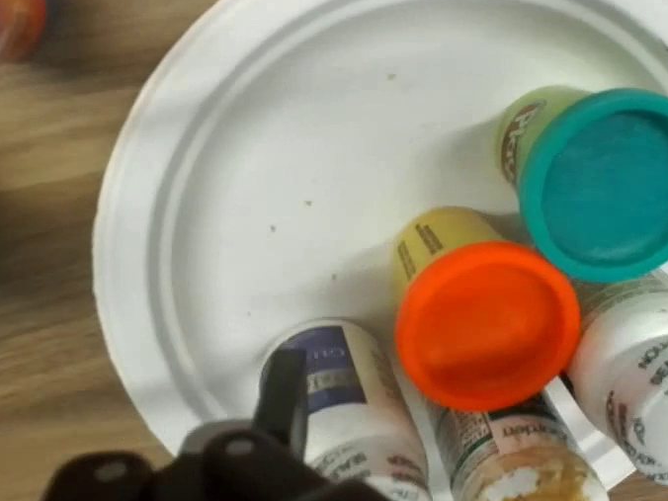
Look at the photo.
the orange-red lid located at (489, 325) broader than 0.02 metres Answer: Yes
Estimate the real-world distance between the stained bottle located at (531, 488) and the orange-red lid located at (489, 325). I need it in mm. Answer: 45 millimetres
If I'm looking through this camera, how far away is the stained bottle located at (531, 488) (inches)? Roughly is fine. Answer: 8 inches
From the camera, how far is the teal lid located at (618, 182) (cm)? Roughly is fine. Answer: 19 centimetres
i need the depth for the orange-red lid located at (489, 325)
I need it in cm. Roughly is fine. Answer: 20 centimetres
